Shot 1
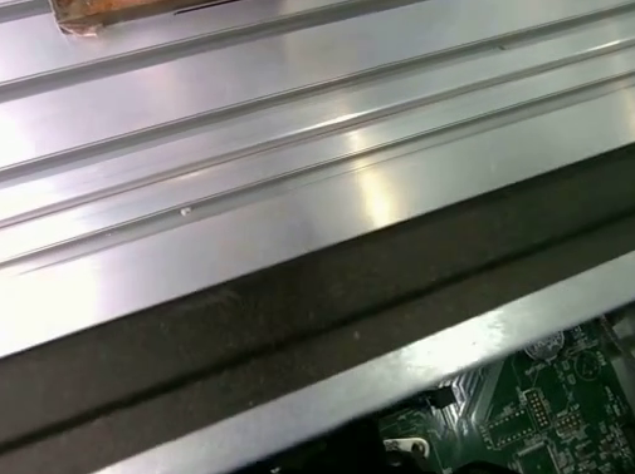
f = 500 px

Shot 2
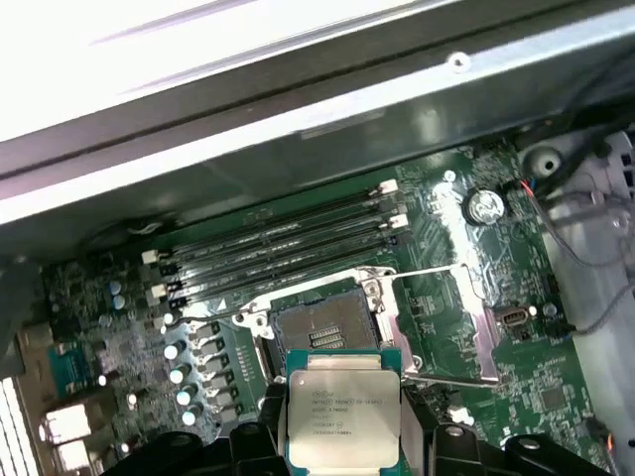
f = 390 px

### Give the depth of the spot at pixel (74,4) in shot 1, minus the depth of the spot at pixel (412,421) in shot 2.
9.8 centimetres.

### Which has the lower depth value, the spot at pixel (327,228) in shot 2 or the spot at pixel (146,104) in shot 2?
The spot at pixel (146,104) in shot 2.

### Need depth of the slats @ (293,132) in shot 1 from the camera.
24.2 centimetres.

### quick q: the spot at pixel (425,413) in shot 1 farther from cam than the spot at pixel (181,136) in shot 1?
No.

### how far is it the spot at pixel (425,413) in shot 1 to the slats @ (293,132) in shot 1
14.0 centimetres.

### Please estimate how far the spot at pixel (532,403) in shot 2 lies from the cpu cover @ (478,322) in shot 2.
5.9 centimetres.

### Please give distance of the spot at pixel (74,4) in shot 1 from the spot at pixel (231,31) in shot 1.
7.2 centimetres.

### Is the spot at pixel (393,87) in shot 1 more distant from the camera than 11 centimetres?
Yes.

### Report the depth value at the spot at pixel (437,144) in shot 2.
22.8 centimetres.

